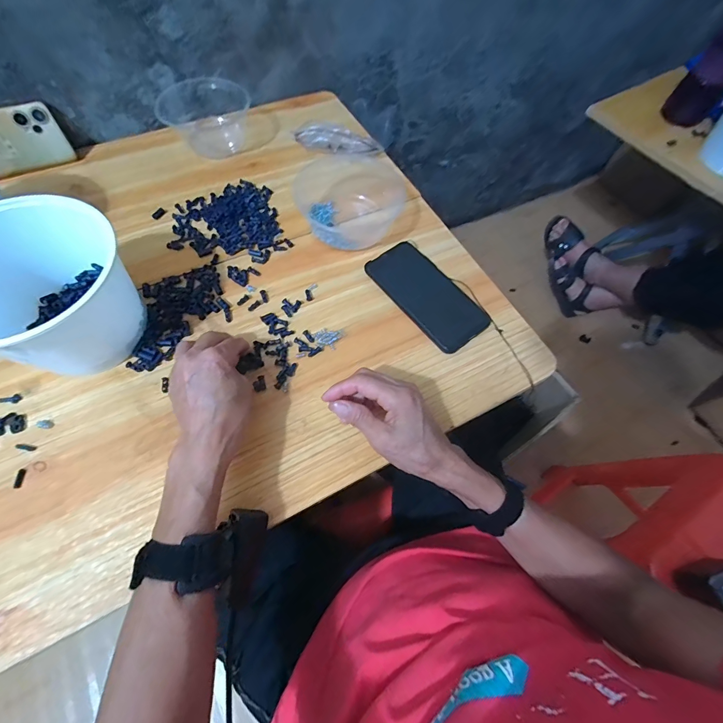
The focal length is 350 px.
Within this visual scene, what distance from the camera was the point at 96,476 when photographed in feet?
1.125

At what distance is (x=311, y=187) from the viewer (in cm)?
52.6

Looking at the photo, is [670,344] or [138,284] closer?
[138,284]

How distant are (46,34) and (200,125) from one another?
0.192 meters

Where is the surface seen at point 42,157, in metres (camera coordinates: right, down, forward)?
(-0.478, -0.305, 0.521)

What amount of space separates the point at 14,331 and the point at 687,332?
1.474 m

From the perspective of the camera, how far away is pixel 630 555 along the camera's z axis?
16.54 inches

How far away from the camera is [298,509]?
0.336 metres

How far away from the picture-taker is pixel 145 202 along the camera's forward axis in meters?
0.513

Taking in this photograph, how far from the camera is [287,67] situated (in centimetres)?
60.6

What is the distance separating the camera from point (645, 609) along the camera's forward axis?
0.288 metres

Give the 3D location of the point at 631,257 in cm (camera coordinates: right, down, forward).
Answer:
(78.3, -30.4, 101.3)

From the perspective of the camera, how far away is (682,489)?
0.457m

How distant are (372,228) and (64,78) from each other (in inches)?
19.09

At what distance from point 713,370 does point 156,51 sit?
1.467m

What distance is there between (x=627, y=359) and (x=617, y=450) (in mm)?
278

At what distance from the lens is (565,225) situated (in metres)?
0.982

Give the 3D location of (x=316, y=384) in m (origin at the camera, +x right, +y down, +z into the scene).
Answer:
(-0.051, 0.025, 0.388)

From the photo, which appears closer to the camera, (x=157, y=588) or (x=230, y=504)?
(x=157, y=588)

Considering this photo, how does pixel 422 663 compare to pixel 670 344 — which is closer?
pixel 422 663

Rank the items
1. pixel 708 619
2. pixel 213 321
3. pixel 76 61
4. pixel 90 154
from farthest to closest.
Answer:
pixel 90 154
pixel 76 61
pixel 213 321
pixel 708 619

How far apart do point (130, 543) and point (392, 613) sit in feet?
0.811

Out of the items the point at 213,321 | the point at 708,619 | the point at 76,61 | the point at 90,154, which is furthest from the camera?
the point at 90,154
